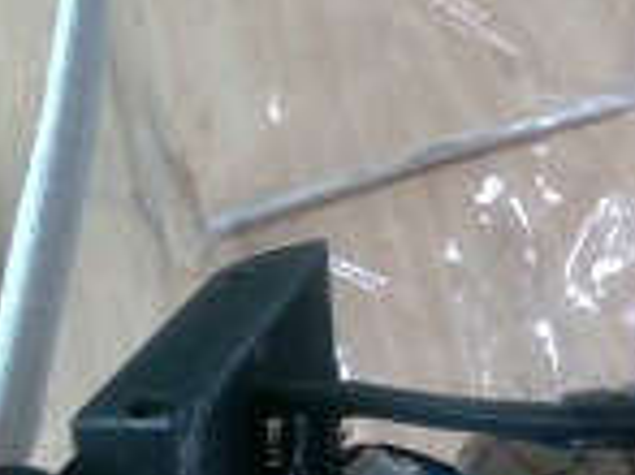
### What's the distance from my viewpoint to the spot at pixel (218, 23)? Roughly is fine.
0.51 m

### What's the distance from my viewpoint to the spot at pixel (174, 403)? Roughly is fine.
0.07 m

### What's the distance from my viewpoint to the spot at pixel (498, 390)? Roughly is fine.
0.33 m

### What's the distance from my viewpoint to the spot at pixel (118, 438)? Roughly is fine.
0.07 m

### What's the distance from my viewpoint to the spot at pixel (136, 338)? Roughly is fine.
0.38 m

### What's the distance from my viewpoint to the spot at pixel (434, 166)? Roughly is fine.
0.40 m

